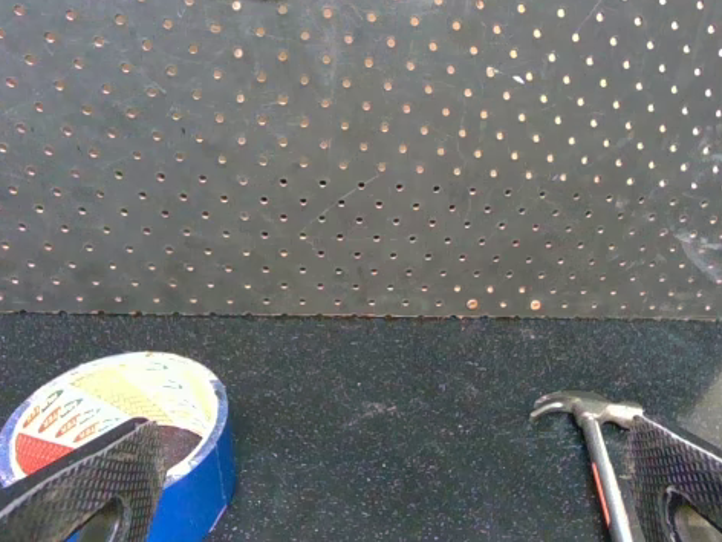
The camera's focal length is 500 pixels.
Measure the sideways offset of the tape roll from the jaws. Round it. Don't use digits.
five inches to the left
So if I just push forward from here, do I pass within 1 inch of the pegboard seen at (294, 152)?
no
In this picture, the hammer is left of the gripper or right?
right
